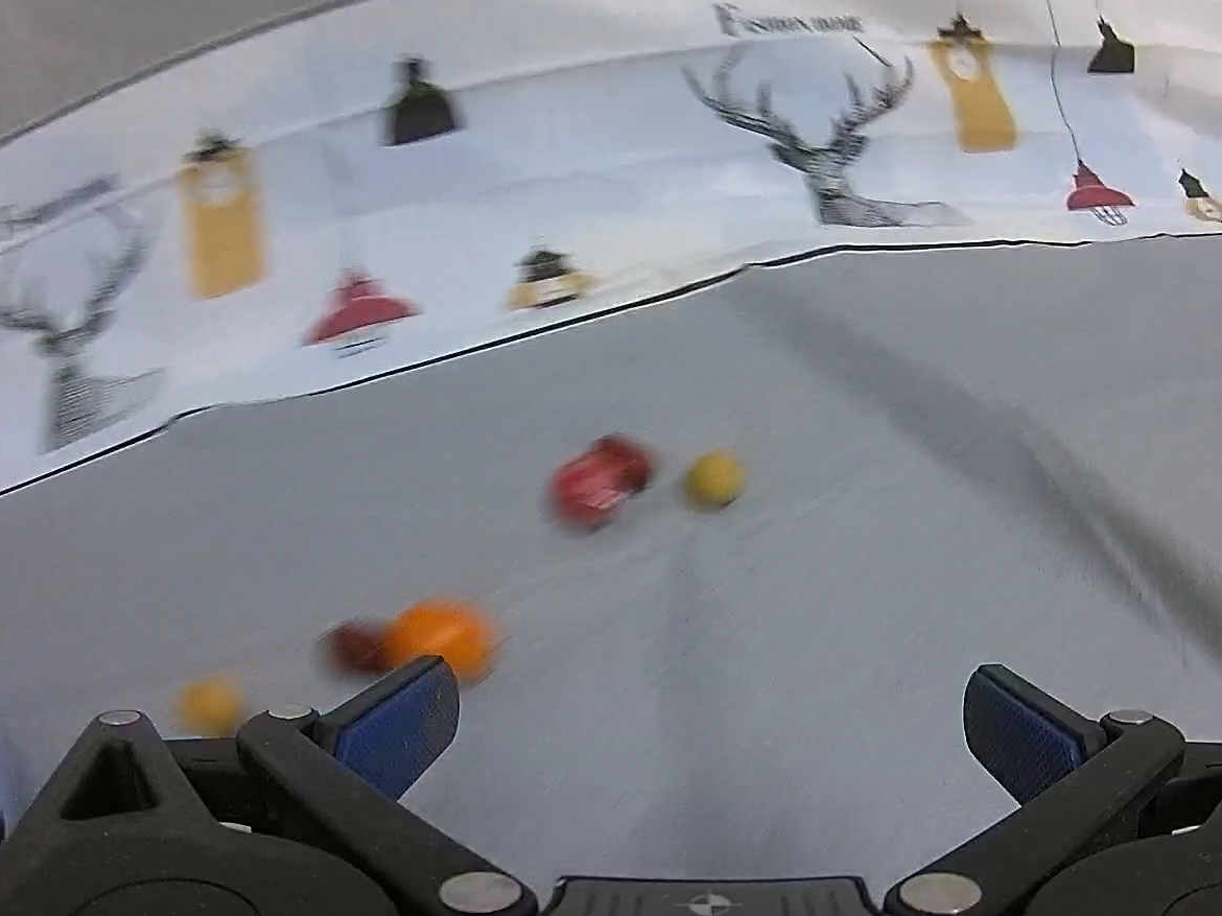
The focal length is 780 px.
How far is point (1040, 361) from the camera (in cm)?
42.2
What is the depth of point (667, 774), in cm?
25.6
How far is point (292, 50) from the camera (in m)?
0.451
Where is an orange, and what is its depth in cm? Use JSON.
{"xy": [455, 633], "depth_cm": 28.1}
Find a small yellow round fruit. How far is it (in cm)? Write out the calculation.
Position in the image: (717, 477)
Endpoints: (692, 502), (737, 457)
Size in pixels = sqrt((737 - 692)^2 + (502 - 457)^2) = 64 px
True size ≈ 3.0 cm
Depth = focal length * true size / size in pixels = 780 * 3.0 / 64 = 36.6 cm
